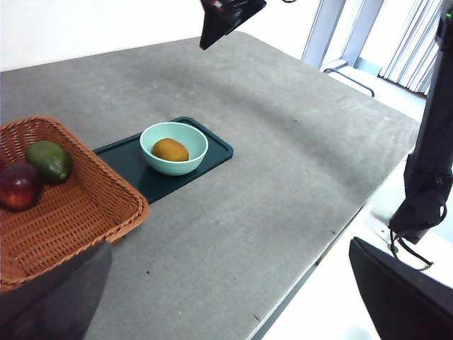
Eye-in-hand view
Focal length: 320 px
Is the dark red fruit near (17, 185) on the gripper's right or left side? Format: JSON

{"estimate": "left"}

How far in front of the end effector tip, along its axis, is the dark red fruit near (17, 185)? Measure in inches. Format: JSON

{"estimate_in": 11.6}

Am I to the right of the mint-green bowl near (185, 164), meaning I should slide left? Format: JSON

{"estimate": true}

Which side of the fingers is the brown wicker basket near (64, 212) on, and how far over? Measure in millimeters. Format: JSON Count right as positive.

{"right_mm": -249}

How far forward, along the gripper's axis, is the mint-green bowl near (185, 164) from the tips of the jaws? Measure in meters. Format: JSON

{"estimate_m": 0.422}

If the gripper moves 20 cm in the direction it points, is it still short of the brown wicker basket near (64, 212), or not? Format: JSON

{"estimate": true}

